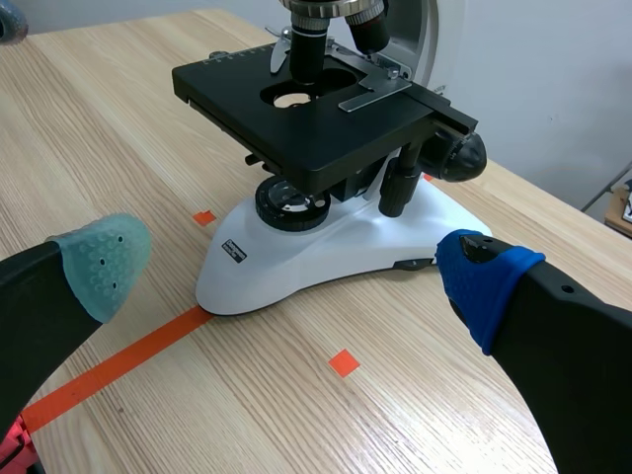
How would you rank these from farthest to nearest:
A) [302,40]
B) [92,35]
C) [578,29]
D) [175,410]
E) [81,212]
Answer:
[578,29]
[92,35]
[81,212]
[175,410]
[302,40]

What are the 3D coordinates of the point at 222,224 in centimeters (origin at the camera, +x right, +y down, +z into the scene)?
(-8.8, -0.9, 34.0)

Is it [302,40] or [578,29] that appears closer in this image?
[302,40]

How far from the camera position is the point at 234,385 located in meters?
0.30

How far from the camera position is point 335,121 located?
0.23 m

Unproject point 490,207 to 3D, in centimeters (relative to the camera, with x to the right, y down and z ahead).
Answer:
(21.6, -3.5, 49.6)

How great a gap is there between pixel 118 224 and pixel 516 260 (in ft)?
0.33

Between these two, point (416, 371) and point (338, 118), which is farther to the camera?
point (416, 371)

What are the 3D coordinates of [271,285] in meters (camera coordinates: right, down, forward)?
(-0.043, 0.043, 0.324)

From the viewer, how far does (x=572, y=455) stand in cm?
7.2

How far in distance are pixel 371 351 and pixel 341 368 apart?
0.107 ft

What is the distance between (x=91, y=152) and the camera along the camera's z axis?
1.559 ft

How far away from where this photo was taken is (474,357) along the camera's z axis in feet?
1.13

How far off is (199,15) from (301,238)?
739 mm

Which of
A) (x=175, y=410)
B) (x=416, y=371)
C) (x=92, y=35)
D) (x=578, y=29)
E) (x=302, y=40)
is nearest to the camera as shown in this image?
(x=302, y=40)

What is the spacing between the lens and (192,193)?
44.6 cm

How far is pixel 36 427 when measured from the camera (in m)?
0.27

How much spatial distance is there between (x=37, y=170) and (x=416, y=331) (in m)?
0.46

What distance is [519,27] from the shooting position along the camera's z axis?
1.10m

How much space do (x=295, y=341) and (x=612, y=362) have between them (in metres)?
0.29

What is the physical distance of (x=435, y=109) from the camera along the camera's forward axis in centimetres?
25.8

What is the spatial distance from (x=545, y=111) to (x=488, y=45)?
0.28 metres
